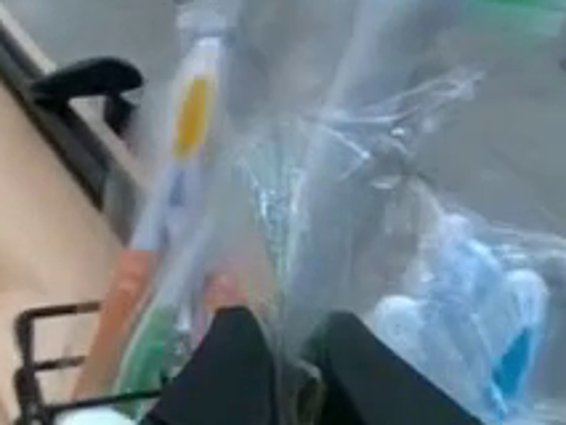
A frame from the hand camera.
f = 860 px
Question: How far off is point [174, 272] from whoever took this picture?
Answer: ~22.9 centimetres

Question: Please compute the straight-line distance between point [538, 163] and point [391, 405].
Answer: ~258.4 centimetres

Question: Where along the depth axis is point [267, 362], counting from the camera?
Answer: ~8.9 centimetres

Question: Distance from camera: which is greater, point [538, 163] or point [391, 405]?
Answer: point [538, 163]

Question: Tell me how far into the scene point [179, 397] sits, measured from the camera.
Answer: ~8.0 centimetres

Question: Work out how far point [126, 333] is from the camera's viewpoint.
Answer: ~23.8 centimetres

